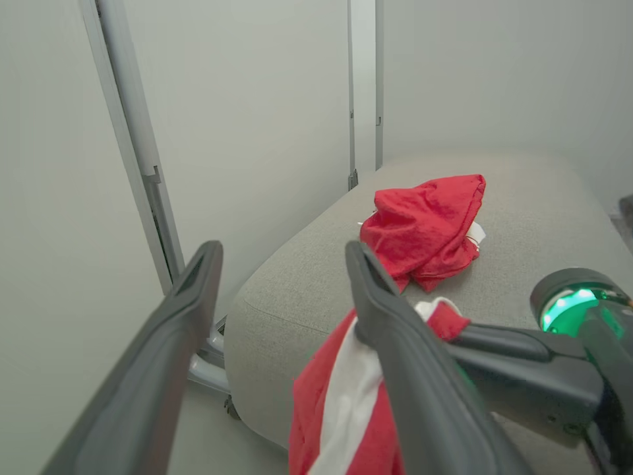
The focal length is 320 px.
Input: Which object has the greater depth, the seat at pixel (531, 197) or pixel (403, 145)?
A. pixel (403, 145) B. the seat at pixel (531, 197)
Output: A
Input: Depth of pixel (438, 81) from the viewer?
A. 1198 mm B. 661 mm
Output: A
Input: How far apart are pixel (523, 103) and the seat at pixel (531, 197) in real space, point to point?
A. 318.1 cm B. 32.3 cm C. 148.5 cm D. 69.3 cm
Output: D
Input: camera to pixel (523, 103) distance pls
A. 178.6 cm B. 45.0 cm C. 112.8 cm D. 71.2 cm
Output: C
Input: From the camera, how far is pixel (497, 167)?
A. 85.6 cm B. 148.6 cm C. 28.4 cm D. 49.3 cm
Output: A
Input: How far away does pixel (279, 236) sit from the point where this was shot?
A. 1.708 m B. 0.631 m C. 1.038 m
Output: C
